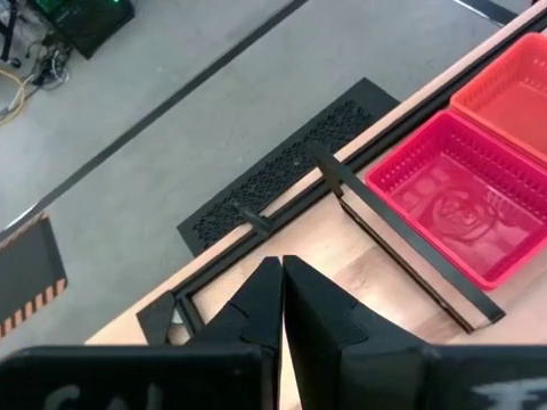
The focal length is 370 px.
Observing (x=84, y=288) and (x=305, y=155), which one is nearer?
(x=305, y=155)

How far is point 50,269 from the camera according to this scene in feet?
5.735

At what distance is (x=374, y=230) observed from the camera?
457 mm

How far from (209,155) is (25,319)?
1189 millimetres

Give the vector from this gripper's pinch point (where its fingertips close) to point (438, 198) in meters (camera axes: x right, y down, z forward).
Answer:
(0.179, -0.027, 0.312)

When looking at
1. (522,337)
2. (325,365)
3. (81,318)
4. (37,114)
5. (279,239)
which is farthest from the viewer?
(37,114)

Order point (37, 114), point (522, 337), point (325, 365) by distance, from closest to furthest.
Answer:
1. point (325, 365)
2. point (522, 337)
3. point (37, 114)

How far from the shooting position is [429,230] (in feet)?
1.357

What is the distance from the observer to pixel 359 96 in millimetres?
908

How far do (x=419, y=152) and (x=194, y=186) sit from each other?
4.481ft

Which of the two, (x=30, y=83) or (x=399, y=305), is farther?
(x=30, y=83)

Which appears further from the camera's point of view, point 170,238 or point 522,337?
point 170,238

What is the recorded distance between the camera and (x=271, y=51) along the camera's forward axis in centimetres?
186.4

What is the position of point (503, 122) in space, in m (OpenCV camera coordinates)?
(0.253, -0.091, 0.426)

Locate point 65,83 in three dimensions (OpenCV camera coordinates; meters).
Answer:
(-1.378, -0.805, 2.337)

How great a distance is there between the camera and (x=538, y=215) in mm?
380

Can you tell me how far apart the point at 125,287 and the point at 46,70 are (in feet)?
5.977

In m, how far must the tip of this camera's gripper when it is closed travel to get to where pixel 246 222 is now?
0.418

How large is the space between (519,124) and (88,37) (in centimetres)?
259.1

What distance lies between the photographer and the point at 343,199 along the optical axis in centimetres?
48.3

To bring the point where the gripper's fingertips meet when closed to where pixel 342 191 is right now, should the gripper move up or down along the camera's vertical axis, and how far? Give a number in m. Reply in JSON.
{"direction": "up", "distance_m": 0.037}

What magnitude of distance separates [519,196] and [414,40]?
58.12 inches

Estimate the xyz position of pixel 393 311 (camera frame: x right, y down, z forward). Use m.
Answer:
(0.139, 0.124, 0.439)

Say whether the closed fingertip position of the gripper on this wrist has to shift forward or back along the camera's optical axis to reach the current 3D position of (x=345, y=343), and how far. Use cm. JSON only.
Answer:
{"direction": "back", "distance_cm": 5.0}

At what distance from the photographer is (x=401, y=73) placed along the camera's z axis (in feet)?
5.221

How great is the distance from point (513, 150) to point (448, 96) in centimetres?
17.1

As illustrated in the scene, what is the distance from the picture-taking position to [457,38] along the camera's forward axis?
1.583m
